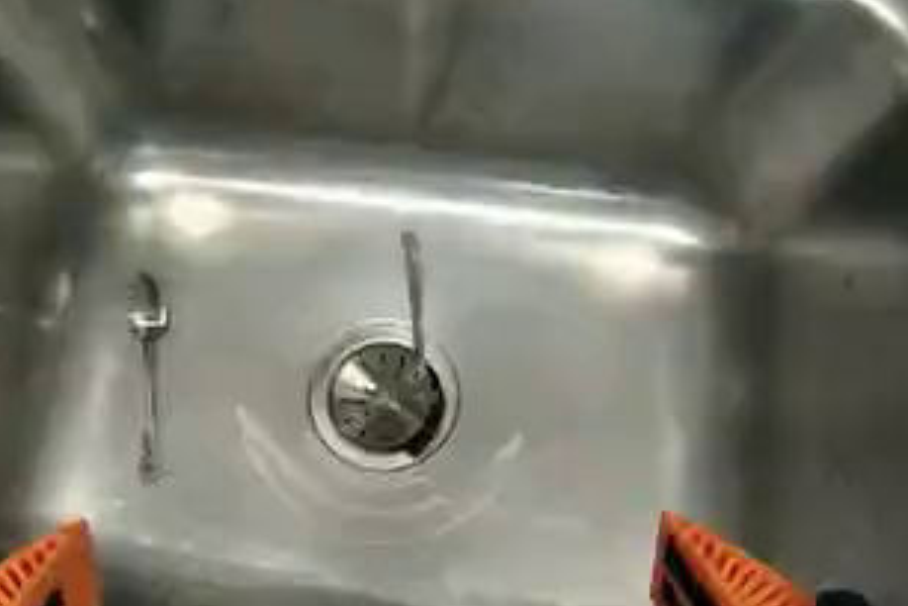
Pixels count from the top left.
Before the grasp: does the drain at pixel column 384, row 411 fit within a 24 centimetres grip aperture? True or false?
True

